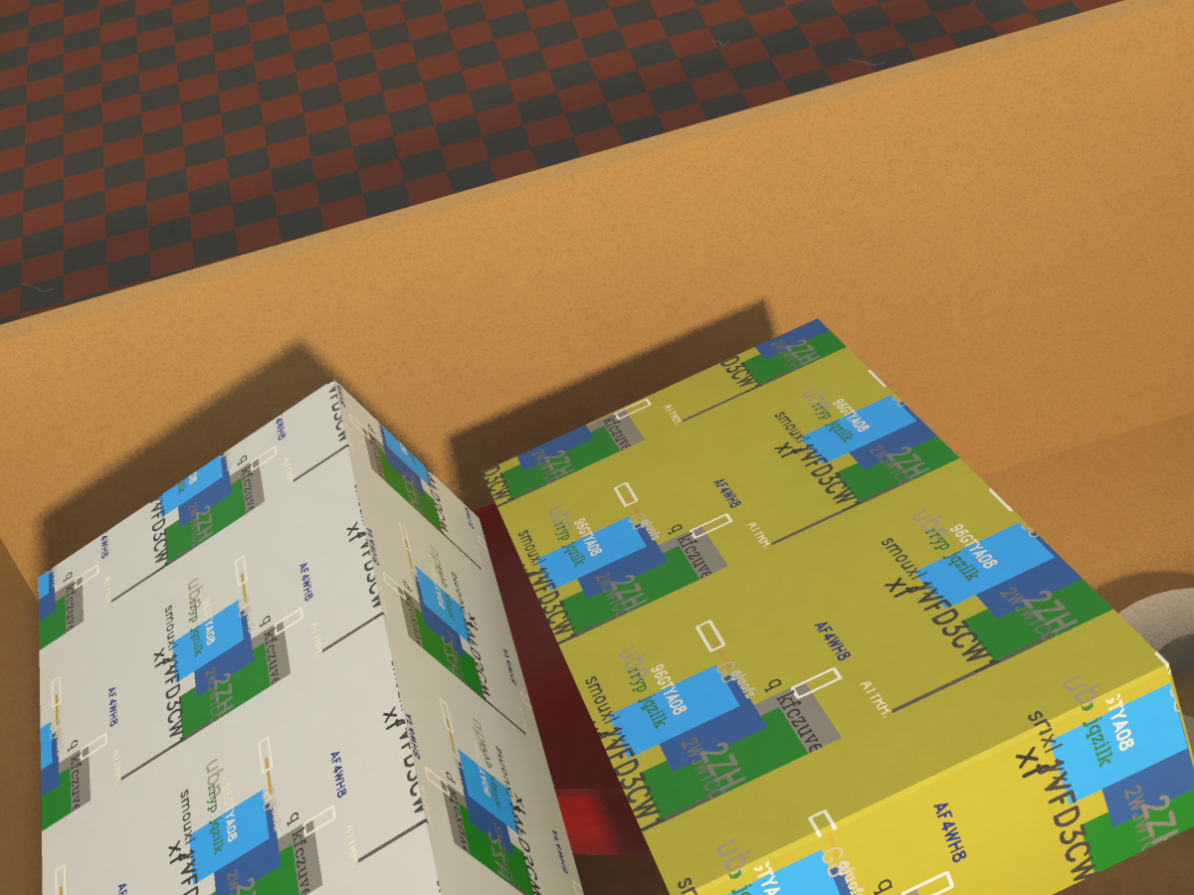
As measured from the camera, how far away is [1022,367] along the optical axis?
595mm

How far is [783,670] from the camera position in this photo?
1.204 feet

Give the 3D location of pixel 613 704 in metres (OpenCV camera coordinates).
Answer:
(0.003, 0.053, 0.378)

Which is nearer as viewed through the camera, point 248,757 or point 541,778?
point 248,757

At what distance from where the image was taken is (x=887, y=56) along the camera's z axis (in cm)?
81.9

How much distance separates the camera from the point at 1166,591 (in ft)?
1.893

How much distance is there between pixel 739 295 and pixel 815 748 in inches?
8.94

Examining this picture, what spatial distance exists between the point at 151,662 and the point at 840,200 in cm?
24.4

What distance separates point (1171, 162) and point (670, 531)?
8.96 inches

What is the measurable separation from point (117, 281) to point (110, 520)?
0.276m

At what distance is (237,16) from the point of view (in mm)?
946

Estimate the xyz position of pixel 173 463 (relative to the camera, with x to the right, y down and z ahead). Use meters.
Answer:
(-0.125, 0.005, 0.537)

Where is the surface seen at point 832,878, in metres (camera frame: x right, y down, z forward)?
(0.042, 0.078, 0.329)

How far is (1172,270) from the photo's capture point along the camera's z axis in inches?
22.94

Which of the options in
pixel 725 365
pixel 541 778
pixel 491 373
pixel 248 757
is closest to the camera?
pixel 248 757

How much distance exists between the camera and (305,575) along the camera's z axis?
1.285 ft

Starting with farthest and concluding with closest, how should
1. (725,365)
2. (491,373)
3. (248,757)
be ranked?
(491,373) → (725,365) → (248,757)

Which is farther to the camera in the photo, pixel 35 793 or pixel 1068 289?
pixel 1068 289

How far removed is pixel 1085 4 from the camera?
0.822 m

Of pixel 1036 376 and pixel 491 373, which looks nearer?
pixel 491 373

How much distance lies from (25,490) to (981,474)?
0.312 m

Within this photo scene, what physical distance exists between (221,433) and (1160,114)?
0.958 ft

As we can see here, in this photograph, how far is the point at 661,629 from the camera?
1.293 feet
